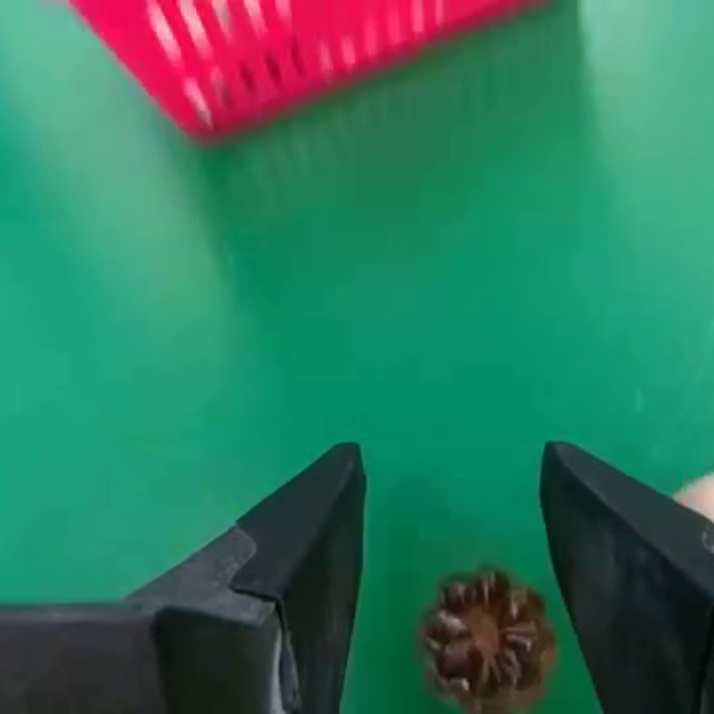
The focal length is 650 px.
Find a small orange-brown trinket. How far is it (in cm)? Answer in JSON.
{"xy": [484, 637], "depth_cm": 10.9}
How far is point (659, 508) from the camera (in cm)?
7.9
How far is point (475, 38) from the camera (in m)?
0.184
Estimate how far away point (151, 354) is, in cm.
14.8
